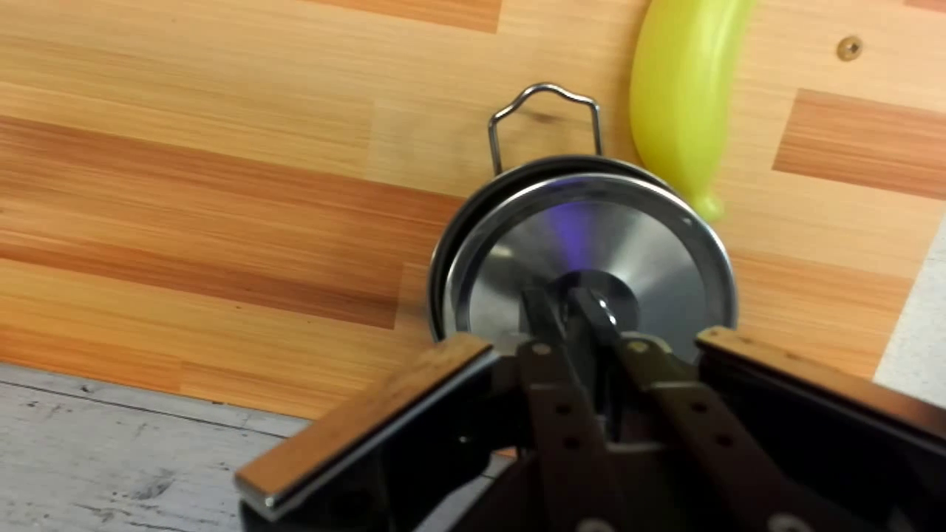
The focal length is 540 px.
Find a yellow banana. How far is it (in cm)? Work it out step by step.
Pixel: (684, 89)
Edge pixels: (628, 93), (729, 110)
Span in pixels = sqrt((729 - 628)**2 + (110 - 93)**2) = 102 px
Real span ~ 3.3 cm
Distance from the camera = focal length * real span / span in pixels = 540 * 3.3 / 102 = 17.5 cm
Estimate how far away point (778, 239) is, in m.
0.218
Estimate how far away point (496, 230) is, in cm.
17.8
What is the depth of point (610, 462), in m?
0.084
